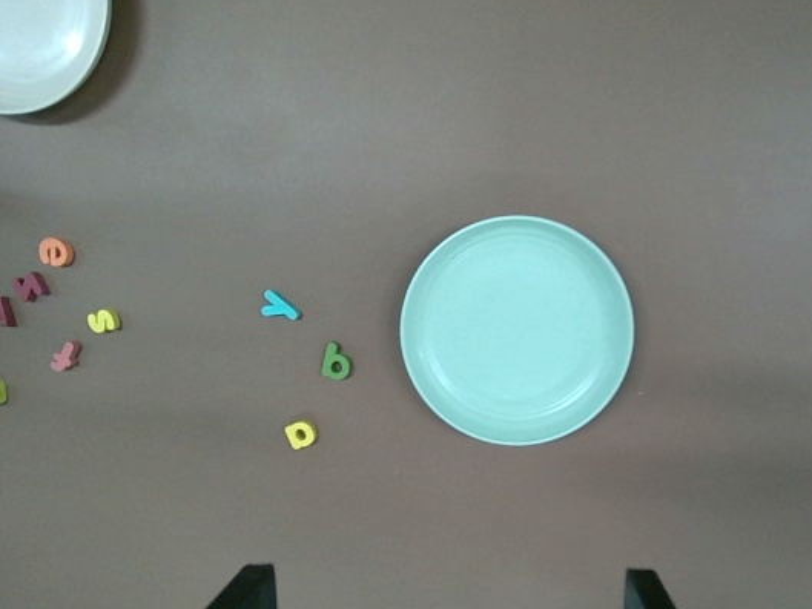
Compute the x-y correction (end-effector frame, no approach) needed to point the gripper at the blue plate at (516, 329).
3.3 centimeters to the right, then 5.0 centimeters up

Tell me whether the jaws would still fall short of the blue plate at (516, 329) once pushed 70 centimeters along their axis. Reply YES or NO.
NO

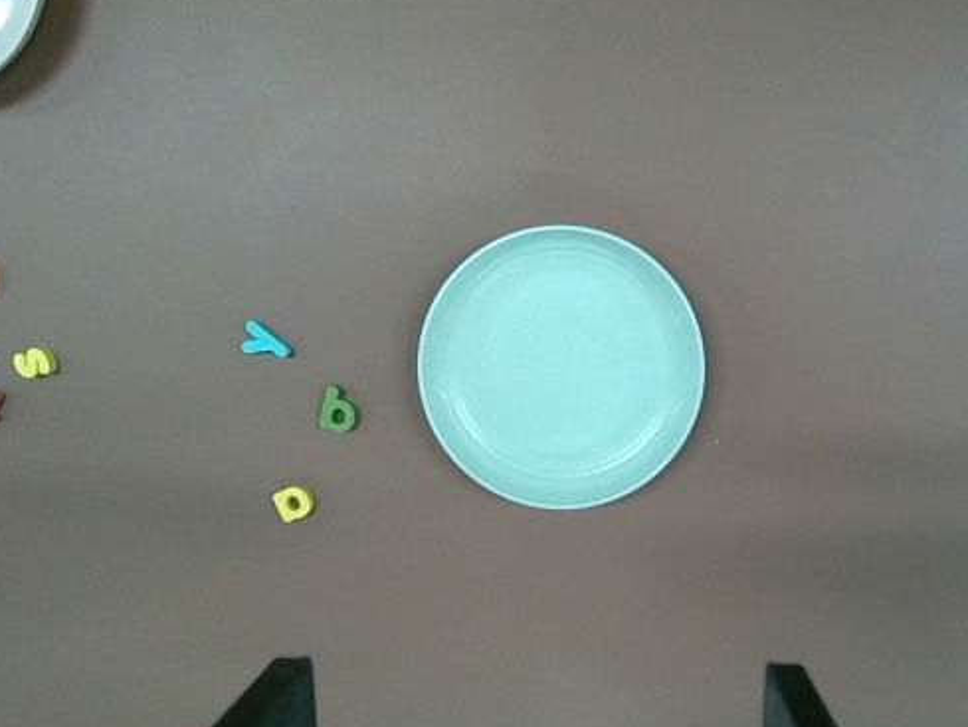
Tell me whether the jaws would still fall short of the green plate at (563, 367) once pushed 60 centimeters along their axis. Reply YES or NO.
NO

